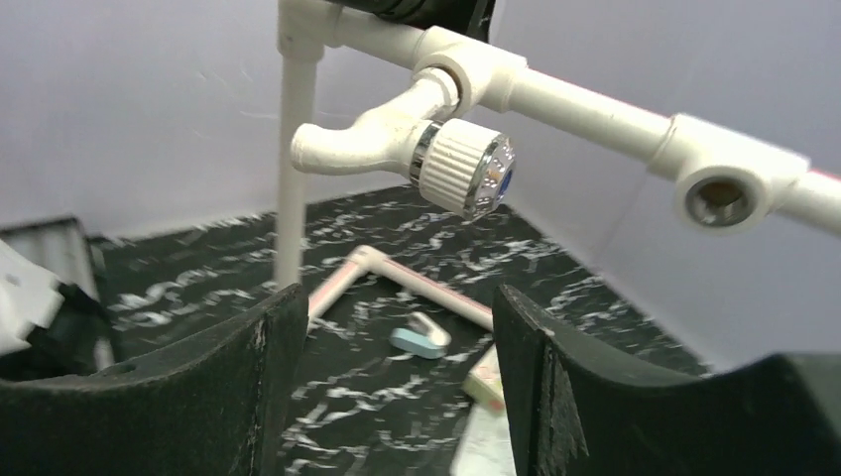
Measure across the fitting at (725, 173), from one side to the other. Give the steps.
Physical size: about 5.3 cm
Edges: (705, 231), (740, 134)
Size in the image = sqrt((740 - 705)^2 + (231 - 134)^2) = 103 px
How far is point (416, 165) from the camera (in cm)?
17.4
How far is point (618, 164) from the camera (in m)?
0.716
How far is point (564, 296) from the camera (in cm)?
71.2
